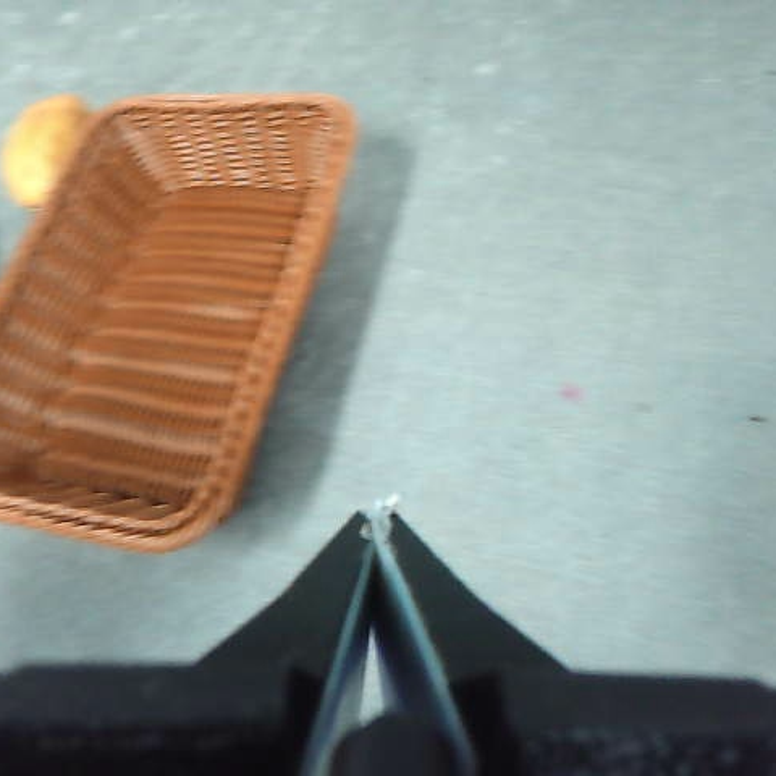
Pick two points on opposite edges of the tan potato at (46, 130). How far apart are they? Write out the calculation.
Physical span ≈ 8.3 cm
Endpoints: (11, 195), (66, 94)
Span in pixels = sqrt((66 - 11)^2 + (195 - 94)^2) = 115 px
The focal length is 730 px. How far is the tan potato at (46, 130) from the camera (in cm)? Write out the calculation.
Distance from the camera = focal length * physical span / span in pixels = 730 * 8.3 / 115 = 52.7 cm
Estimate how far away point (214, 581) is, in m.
0.388
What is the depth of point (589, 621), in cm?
33.9
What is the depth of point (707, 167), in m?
0.442
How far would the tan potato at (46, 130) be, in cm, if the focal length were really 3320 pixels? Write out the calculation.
Distance from the camera = focal length * physical span / span in pixels = 3320 * 8.3 / 115 = 239.6 cm
